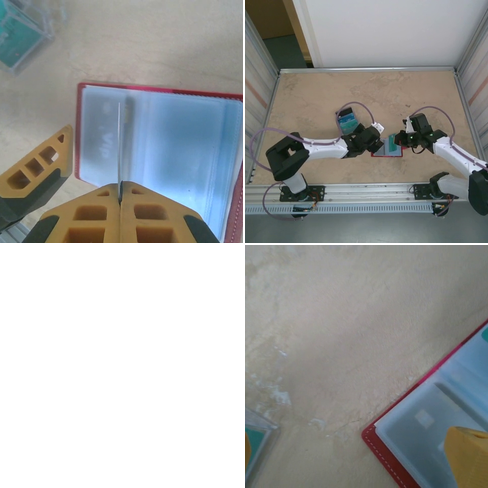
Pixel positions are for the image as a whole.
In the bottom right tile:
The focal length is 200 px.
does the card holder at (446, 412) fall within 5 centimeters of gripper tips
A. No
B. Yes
A. No
